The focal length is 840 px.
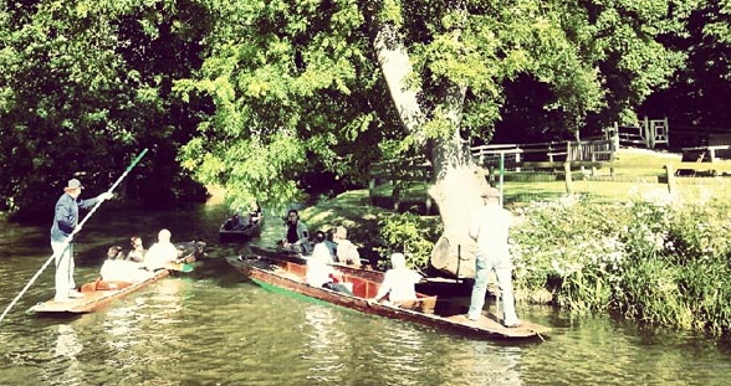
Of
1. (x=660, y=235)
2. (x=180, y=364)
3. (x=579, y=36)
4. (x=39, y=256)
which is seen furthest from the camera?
(x=39, y=256)

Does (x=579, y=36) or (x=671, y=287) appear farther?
(x=579, y=36)

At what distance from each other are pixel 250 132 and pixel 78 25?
606 centimetres

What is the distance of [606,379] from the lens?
11569mm

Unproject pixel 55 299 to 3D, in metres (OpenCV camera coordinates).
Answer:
(-6.16, 2.12, 16.46)

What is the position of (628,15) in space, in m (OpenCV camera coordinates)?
(10.48, -7.09, 33.94)

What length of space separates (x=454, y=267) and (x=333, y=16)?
19.0 feet

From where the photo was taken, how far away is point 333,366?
40.6 feet

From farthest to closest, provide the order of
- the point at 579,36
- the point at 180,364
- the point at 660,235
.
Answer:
the point at 579,36 > the point at 660,235 > the point at 180,364

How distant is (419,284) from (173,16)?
33.0 feet

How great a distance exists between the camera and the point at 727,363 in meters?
12.1

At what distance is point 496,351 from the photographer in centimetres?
1297

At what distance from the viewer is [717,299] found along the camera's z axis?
1391 centimetres

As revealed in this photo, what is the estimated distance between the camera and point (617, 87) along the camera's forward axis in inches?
1409

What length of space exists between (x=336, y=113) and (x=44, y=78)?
2311cm

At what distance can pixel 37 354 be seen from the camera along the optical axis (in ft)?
43.8

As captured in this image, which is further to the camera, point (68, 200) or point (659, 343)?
point (68, 200)

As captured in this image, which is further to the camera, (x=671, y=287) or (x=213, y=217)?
(x=213, y=217)

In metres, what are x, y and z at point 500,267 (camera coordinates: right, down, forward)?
(2.21, 1.23, 13.86)

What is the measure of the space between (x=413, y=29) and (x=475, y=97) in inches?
167

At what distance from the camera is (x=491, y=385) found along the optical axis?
11.3 metres

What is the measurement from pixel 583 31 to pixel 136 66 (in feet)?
93.7

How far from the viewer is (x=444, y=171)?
59.7 feet
